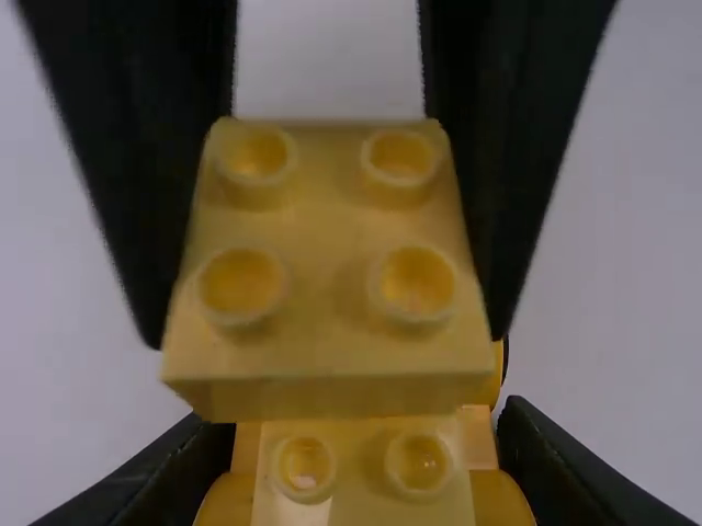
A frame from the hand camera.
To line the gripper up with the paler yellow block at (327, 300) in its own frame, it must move 48 millimetres up.
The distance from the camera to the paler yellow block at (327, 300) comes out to 49 millimetres.
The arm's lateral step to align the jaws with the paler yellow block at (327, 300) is 4 millimetres to the left.
